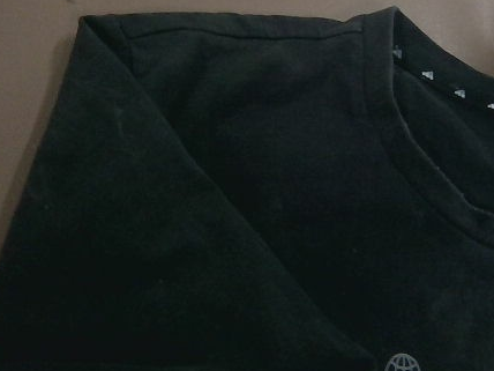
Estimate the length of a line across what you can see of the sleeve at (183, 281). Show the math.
True size ≈ 14.4 cm
Opposite edges: (14, 216), (363, 350)
Size in pixels = √((363 − 14)² + (350 − 216)²) = 374 px
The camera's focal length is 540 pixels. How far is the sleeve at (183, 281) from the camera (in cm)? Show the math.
Depth = focal length × true size / size in pixels = 540 × 14.4 / 374 = 20.8 cm
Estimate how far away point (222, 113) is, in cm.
23.5
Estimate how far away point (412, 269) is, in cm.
24.3
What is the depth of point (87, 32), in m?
0.225
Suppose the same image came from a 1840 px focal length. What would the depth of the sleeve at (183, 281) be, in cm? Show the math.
Depth = focal length × true size / size in pixels = 1840 × 14.4 / 374 = 70.8 cm
